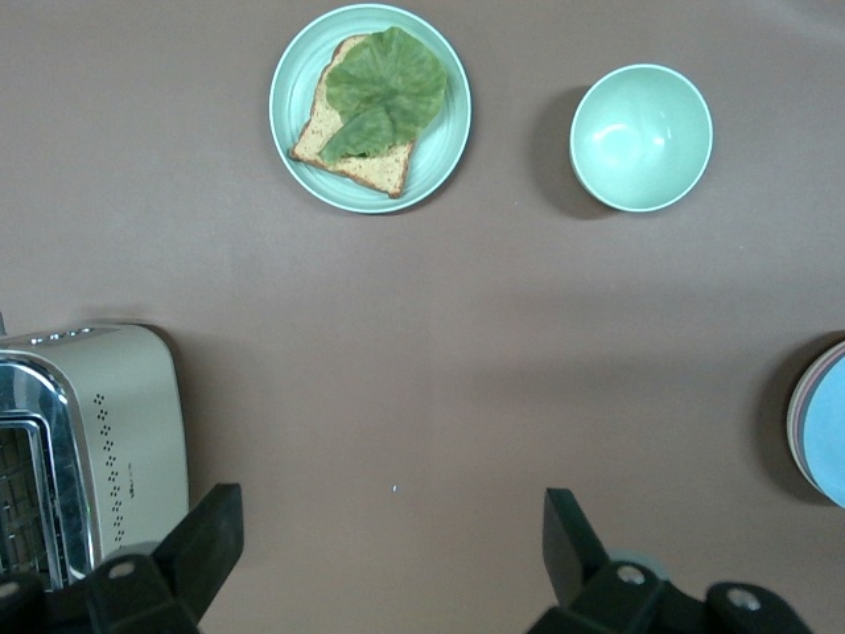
Question: How much should the claw move across and up or down to aim at the light blue plate at (439, 151)?
Answer: Right: 2.2 centimeters / up: 20.5 centimeters.

Question: Ignoring left-right and up-down, how far ahead of the fingers along the approach axis is the light blue plate at (439, 151)?
Answer: 37.9 centimeters.

Question: From the wrist camera view, is the toaster on the gripper's left side? Reply YES or NO.
Answer: YES.

